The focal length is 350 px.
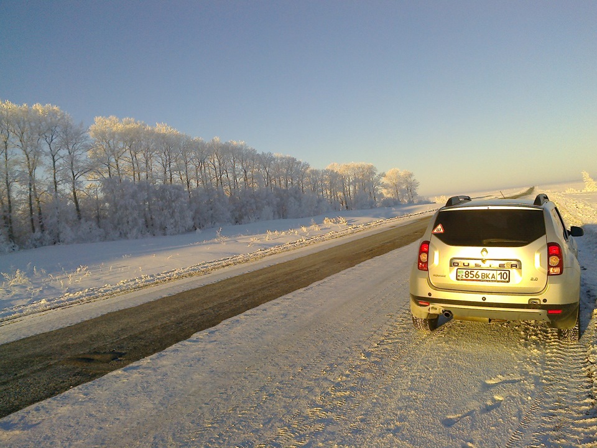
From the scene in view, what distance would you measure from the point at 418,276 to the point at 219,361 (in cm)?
281

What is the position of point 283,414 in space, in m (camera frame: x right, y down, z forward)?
(-0.14, 1.72, 3.17)

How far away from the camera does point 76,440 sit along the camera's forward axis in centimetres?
306

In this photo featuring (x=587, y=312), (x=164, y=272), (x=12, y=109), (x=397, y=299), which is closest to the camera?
(x=587, y=312)

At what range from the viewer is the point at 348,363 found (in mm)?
4152

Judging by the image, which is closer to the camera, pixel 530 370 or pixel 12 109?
pixel 530 370

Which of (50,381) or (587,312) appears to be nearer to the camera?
(50,381)

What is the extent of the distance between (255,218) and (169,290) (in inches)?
1926

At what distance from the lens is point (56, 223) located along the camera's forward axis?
3284cm

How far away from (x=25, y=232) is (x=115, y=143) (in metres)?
15.4

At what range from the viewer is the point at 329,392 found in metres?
3.48

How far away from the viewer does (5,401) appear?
377 cm

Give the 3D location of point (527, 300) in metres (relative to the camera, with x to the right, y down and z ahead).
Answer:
(2.61, 0.87, 4.01)

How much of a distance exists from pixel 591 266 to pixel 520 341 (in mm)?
5659

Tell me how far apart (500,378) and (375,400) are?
140 cm

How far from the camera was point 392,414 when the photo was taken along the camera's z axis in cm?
306

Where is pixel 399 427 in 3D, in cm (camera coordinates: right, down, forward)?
(83, 167, 288)

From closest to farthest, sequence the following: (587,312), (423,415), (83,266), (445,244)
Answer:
(423,415)
(445,244)
(587,312)
(83,266)

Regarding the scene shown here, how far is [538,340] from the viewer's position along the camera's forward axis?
452cm

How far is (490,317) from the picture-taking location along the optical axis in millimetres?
4152

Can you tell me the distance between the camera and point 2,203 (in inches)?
1182

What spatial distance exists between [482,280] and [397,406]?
192 centimetres

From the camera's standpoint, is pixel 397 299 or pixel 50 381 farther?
pixel 397 299
